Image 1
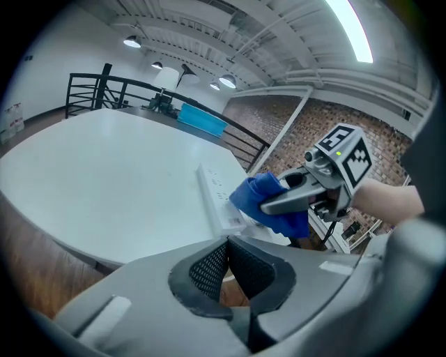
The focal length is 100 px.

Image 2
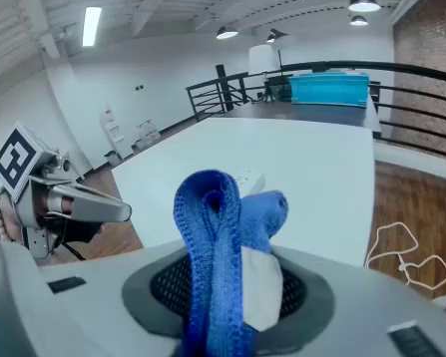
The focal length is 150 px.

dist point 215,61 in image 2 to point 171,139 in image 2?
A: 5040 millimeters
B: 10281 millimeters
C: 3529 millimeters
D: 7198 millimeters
A
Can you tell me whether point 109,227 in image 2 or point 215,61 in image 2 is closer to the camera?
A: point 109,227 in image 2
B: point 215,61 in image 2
A
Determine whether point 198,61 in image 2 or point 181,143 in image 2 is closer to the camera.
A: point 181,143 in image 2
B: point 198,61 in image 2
A
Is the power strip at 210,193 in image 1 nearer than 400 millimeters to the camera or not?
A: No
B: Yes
B
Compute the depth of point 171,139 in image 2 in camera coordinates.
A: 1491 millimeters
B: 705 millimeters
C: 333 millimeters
B
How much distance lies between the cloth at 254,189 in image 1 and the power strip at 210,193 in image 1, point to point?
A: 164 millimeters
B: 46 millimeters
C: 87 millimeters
C
